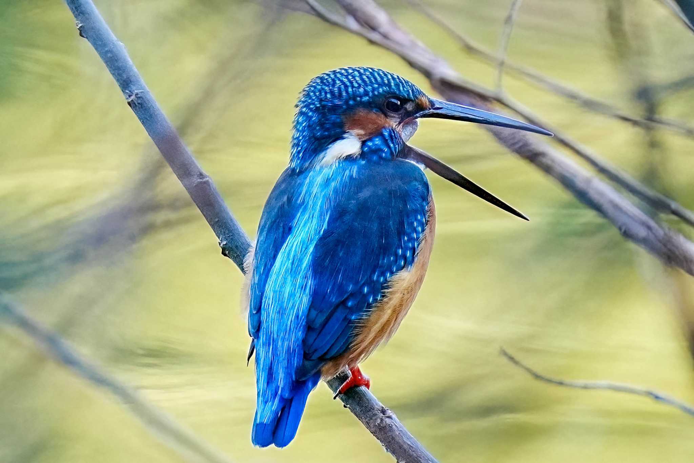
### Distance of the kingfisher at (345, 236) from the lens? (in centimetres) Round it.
Somewhere near 34 cm.

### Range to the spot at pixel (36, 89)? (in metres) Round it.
I'd say 0.42 m.

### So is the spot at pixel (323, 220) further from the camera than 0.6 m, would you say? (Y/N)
N

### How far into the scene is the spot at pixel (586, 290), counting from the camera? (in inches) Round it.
The spot at pixel (586, 290) sits about 15 in away.

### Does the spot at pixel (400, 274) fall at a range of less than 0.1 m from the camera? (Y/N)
N

